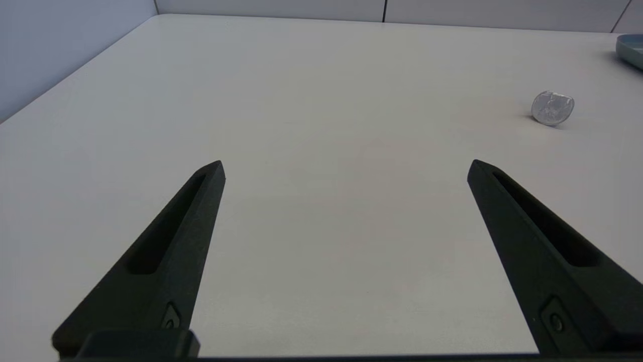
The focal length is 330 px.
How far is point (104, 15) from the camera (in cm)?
44.5
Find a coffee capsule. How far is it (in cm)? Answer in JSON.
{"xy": [552, 106], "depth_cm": 33.0}
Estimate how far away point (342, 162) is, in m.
0.285
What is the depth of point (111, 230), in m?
0.222
